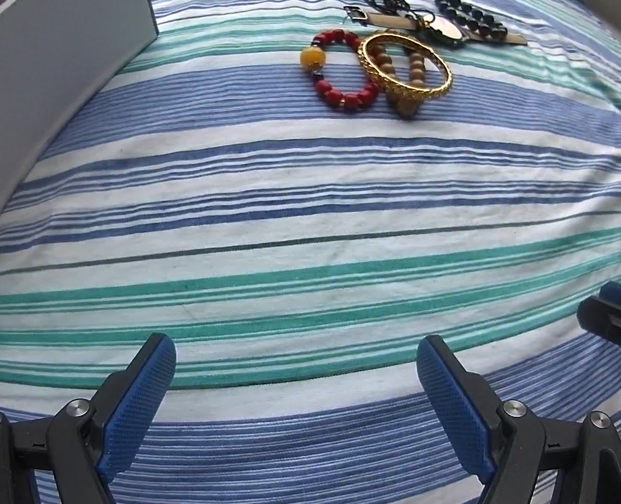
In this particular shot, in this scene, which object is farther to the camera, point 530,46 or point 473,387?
point 530,46

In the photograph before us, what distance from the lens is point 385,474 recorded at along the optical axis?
12.3 cm

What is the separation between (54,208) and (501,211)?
9.99 inches

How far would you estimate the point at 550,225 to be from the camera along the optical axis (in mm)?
175

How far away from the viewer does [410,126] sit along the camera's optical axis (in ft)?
0.62

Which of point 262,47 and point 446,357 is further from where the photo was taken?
point 262,47

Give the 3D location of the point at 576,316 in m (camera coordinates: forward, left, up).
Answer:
(0.146, -0.153, -0.037)

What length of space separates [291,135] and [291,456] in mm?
159

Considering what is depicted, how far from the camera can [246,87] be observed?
0.613 feet

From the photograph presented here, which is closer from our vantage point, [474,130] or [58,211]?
[58,211]

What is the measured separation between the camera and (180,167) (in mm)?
164

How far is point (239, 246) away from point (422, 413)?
0.374 ft

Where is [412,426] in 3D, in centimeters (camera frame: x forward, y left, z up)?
(13.2, -4.6, -7.7)

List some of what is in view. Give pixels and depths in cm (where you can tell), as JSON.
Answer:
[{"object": "red bead bracelet", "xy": [341, 70]}, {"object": "gold bangle", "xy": [406, 67]}, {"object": "striped cloth", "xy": [297, 224], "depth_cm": 15.9}]

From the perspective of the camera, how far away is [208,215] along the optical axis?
0.510ft

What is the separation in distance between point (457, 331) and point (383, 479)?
0.252ft

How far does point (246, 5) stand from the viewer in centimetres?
22.2

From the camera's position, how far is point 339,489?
119 millimetres
